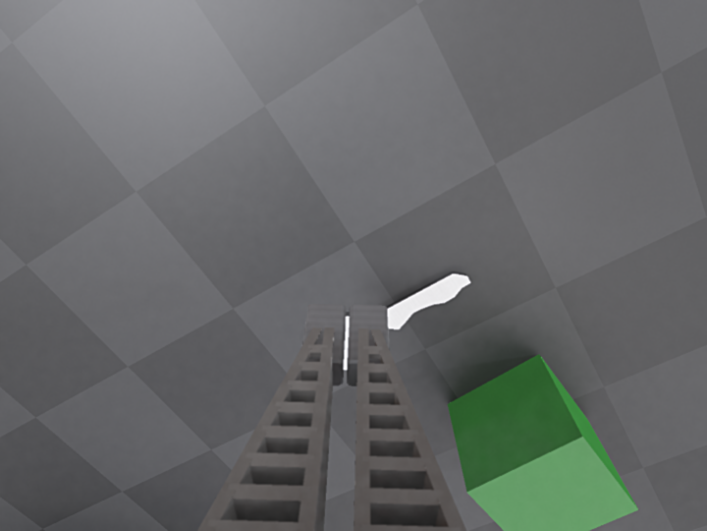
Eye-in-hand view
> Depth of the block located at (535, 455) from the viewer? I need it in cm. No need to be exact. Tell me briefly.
Estimated at 14 cm.
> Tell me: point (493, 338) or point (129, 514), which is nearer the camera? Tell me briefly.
Point (493, 338) is nearer.
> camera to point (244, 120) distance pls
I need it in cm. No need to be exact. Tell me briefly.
Somewhere near 13 cm.
